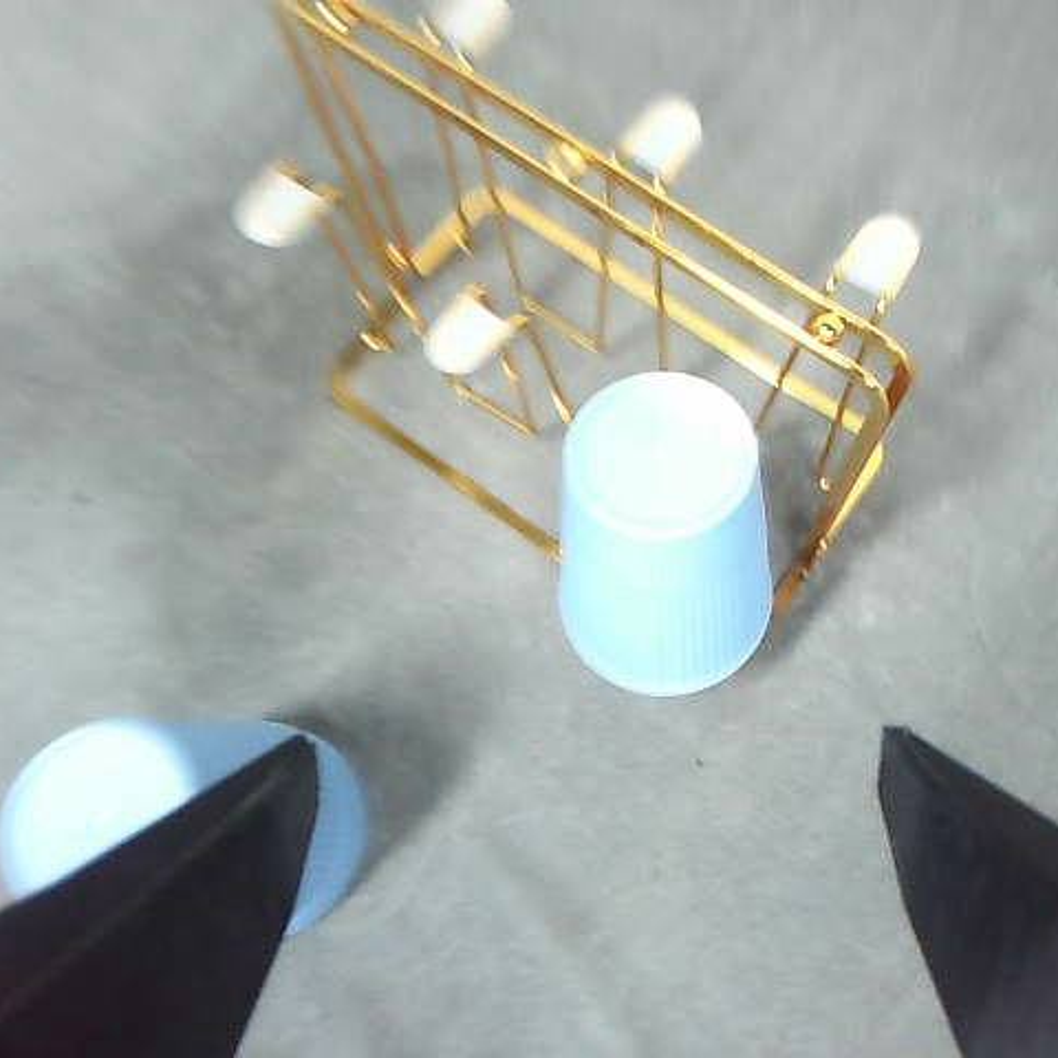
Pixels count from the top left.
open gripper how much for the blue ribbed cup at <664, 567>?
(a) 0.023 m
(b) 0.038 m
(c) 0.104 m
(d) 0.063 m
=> d
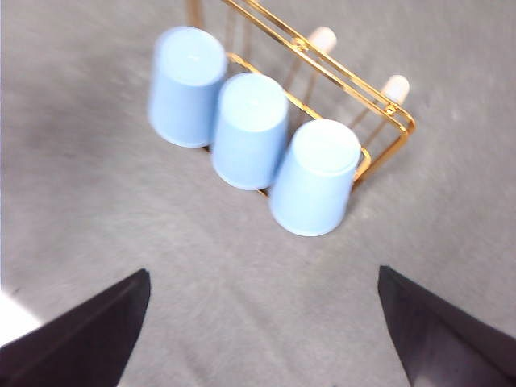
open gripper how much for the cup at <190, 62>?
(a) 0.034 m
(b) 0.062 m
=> b
